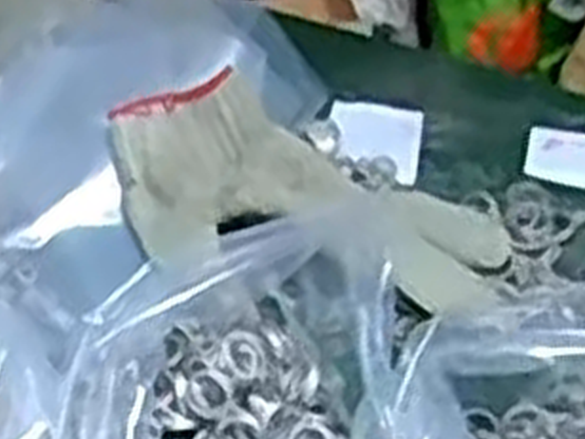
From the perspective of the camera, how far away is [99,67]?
0.73m

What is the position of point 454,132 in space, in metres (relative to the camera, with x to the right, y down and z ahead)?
(0.091, -0.049, 0.818)

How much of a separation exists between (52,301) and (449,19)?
1.17 meters

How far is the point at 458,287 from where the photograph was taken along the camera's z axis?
2.198 feet

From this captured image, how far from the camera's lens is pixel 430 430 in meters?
0.53

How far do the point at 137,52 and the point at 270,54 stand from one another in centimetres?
7.0

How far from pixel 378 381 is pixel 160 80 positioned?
10.93 inches

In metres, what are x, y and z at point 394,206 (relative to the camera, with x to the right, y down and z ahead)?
(0.049, -0.007, 0.706)

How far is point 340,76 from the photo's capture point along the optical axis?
2.791ft

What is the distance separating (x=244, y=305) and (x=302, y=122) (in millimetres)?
201

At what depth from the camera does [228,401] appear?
1.725 feet

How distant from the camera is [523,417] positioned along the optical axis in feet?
1.97

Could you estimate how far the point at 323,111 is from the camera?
808 mm

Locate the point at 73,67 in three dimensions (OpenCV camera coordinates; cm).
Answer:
(-11.3, -7.8, 73.3)

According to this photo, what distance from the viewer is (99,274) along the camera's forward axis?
67.8cm

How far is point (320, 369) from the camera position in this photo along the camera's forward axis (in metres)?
0.54

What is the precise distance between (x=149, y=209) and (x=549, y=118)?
26.1cm
